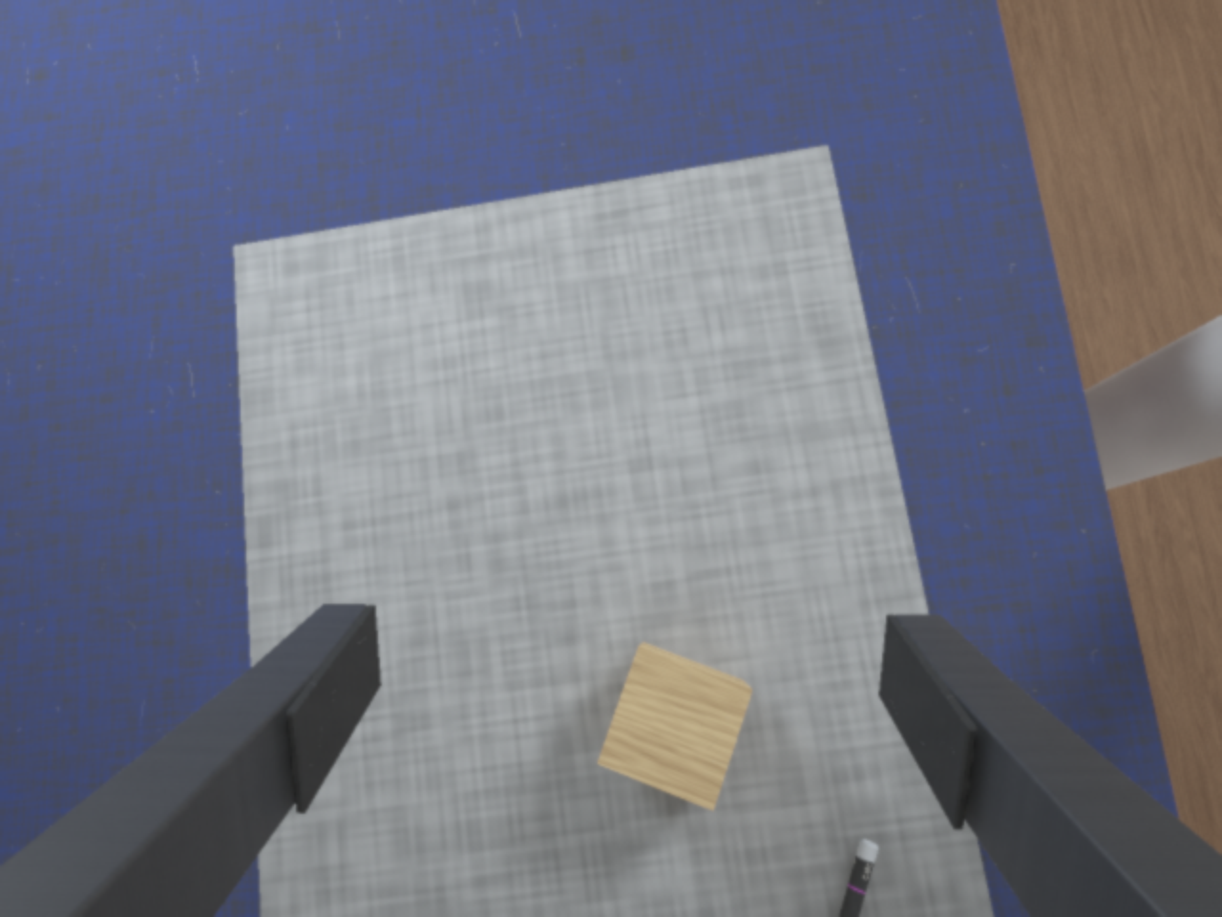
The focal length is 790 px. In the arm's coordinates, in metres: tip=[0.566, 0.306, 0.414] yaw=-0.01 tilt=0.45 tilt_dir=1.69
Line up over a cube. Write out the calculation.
Cube: pixel (676, 725)
Spot straight below the gripper: (663, 625)
Offset right in the picture ≈ 0.007 m
Offset up in the picture ≈ -0.046 m
Picture right, in the arm's axes = (cos(yaw), sin(yaw)) = (cos(-0.01), sin(-0.01)) = (1.000, -0.010)
Picture up, in the arm's axes = (-sin(yaw), cos(yaw)) = (0.010, 1.000)
Move = offset right · picture right + offset up · picture up = 0.007 · (1.000, -0.010) + (-0.046) · (0.010, 1.000) = (0.007, -0.046) m
Goal = tip + move = (0.566, 0.306) + (0.007, -0.046) = (0.573, 0.260) m
Length of the move = √(0.007² + (-0.046)²) = 0.047 m
Already lined up (within 0.02 m)? 0.047 ≥ 0.02, so no
